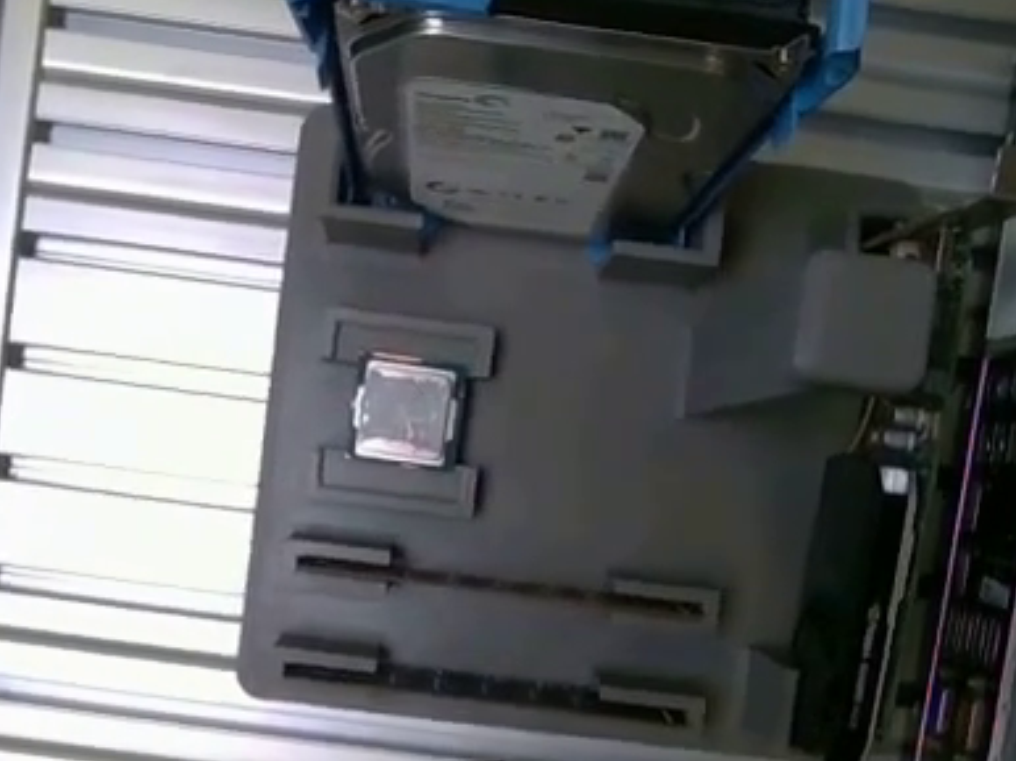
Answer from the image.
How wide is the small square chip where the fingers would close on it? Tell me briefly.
Best guess: 3.6 centimetres.
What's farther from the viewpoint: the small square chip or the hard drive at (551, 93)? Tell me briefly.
The small square chip sits farther back.
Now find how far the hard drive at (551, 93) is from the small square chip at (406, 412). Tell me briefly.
It comes to 13.2 centimetres.
